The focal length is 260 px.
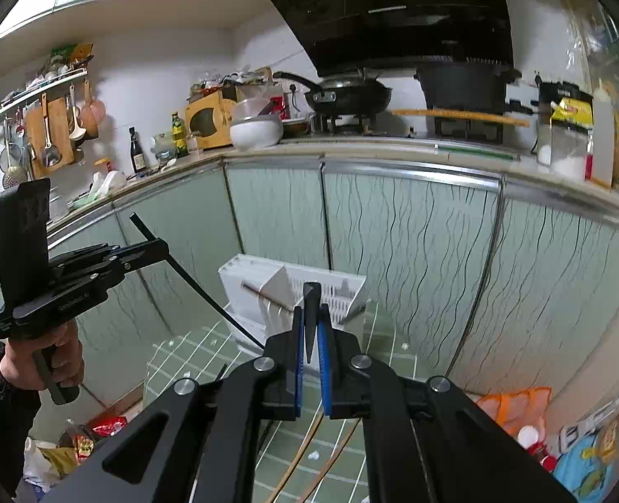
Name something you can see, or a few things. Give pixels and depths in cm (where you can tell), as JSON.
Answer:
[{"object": "orange bag", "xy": [514, 407]}, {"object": "utensil holder", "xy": [261, 274], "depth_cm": 39.6}, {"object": "green checked cloth", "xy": [186, 353], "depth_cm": 47.6}, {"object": "wooden chopstick", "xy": [265, 297]}]

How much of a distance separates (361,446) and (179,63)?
1.766 metres

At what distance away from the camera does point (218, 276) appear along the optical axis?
1.014 m

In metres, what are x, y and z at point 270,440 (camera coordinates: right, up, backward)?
(-0.060, -0.292, -0.312)

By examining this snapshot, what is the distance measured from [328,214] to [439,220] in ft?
1.003

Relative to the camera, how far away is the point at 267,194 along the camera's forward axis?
32.48 inches

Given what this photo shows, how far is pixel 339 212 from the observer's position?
68.2 cm

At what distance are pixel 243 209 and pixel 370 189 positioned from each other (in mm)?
532

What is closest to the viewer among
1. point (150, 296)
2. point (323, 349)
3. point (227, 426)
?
point (227, 426)

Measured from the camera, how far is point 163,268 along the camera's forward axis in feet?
2.626

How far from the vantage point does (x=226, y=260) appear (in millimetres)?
1028

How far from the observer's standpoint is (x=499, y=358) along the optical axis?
0.515 metres

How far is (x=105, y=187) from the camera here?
1.876 feet

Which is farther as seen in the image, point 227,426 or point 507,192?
point 507,192

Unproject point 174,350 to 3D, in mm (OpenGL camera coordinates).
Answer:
(-300, -219, -483)

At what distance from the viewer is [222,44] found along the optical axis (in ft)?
3.880

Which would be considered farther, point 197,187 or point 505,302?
point 197,187

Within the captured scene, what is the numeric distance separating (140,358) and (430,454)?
1.045 meters
